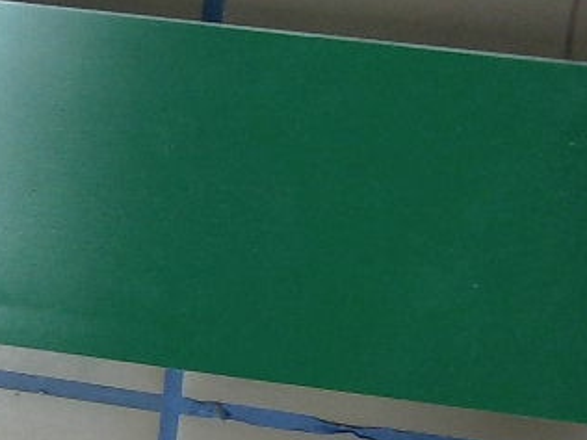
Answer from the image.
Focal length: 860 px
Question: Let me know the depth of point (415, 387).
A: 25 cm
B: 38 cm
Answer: B

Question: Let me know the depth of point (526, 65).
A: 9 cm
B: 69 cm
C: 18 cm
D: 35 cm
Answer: D

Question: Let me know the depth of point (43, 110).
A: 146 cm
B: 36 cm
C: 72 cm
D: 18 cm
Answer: B

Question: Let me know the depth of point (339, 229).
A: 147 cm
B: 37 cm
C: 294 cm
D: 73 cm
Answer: B

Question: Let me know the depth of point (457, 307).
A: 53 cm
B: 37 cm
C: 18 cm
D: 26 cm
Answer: B

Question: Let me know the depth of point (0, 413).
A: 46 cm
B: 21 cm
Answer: A

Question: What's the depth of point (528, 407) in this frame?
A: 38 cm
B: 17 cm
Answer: A

